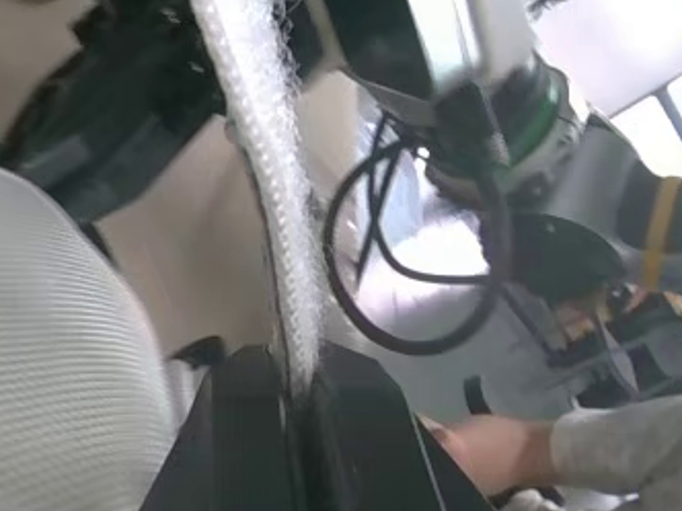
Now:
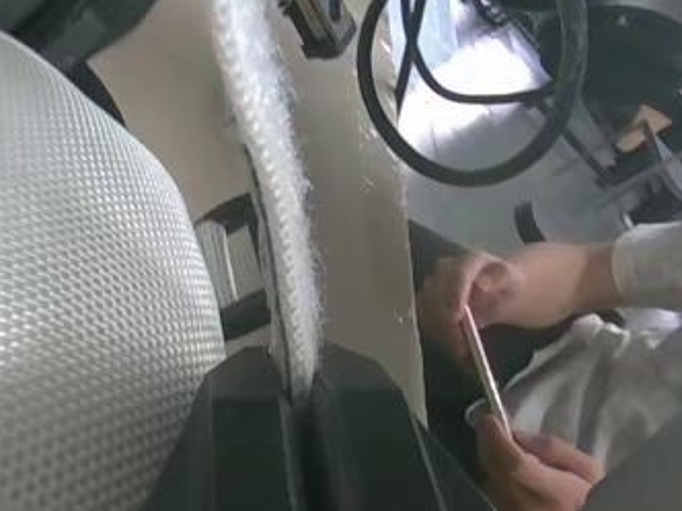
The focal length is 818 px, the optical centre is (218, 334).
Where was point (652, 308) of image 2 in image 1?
[586, 489]
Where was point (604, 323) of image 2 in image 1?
[543, 499]
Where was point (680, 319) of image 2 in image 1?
[615, 501]
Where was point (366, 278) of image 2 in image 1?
hidden
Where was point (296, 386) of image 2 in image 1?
on the gripper
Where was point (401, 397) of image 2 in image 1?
on the gripper
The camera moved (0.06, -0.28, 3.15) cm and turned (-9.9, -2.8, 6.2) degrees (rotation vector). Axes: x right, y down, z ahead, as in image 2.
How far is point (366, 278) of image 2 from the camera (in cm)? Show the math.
Match in image 1: hidden, so can't triangulate
Estimated depth ≈ 29.3 cm
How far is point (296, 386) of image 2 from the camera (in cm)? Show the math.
Match in image 1: it moves with the camera, so can't triangulate
Estimated depth ≈ 8.0 cm
